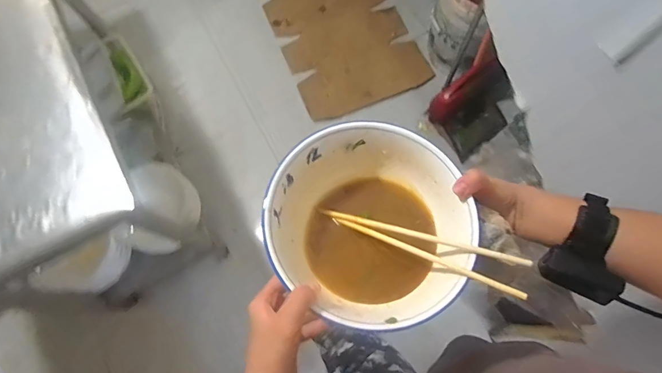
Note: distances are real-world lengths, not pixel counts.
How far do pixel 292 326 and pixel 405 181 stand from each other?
0.212m

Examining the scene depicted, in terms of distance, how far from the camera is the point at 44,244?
612mm

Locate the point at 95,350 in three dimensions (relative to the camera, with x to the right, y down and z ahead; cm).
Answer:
(-76.0, 52.9, 127.7)

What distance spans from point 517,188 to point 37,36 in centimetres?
83.1

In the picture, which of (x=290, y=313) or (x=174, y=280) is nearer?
(x=290, y=313)

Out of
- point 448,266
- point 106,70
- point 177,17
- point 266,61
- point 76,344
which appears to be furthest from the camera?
point 177,17

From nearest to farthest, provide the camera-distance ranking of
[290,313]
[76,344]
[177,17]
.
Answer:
[290,313], [76,344], [177,17]

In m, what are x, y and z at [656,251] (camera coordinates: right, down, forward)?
(0.317, 0.064, 0.389)

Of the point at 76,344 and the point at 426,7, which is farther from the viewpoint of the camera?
the point at 426,7

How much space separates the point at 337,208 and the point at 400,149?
0.096m

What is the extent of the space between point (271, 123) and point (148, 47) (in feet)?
2.164

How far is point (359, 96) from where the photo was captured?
1.560 metres

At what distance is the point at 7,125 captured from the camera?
66.8 centimetres

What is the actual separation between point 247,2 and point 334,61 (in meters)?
0.424

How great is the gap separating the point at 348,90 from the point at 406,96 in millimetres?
222

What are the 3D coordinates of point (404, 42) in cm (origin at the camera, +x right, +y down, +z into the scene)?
(29.0, -56.8, 156.7)

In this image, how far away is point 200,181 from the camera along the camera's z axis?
1.358m

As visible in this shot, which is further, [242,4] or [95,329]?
[242,4]

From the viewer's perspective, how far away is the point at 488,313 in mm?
1246

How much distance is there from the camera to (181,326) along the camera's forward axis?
136.3cm

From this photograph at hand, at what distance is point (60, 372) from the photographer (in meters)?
1.286

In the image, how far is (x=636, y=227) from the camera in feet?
1.318

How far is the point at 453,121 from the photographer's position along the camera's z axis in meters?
1.401
